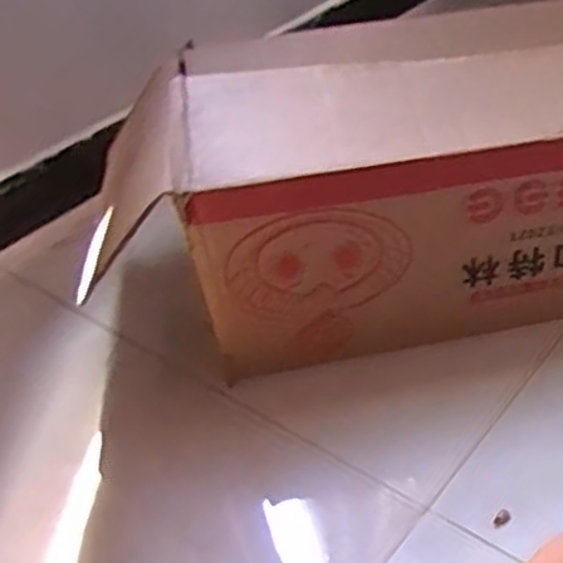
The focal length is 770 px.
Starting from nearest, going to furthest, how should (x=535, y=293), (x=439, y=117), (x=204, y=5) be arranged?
(x=439, y=117)
(x=535, y=293)
(x=204, y=5)

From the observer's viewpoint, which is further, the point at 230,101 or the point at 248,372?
the point at 248,372

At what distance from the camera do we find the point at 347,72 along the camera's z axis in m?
0.872

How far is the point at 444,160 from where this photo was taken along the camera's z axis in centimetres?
78.5

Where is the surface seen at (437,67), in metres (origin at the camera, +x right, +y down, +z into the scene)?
(0.181, -0.245, 0.871)

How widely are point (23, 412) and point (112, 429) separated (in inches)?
5.45

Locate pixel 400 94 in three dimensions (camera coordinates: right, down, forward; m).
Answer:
(0.132, -0.204, 0.841)

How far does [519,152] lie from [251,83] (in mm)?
308

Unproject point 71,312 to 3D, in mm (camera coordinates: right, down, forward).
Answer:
(-275, 44, 1102)

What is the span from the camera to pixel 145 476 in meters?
0.892

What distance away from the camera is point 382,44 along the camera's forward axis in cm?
105.4

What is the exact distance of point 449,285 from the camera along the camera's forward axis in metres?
0.898

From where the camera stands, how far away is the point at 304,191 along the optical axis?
31.24 inches

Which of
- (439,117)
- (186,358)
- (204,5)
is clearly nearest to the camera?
(439,117)

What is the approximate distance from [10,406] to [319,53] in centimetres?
59.9

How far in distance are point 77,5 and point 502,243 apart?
0.719m

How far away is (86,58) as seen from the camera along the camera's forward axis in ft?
4.145

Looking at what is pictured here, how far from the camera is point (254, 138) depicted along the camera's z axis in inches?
32.52

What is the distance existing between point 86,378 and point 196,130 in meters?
0.361

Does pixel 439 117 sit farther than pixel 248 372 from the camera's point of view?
No

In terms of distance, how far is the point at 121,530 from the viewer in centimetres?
84.0

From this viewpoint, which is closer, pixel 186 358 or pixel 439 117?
pixel 439 117

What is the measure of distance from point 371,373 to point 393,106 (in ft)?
1.091
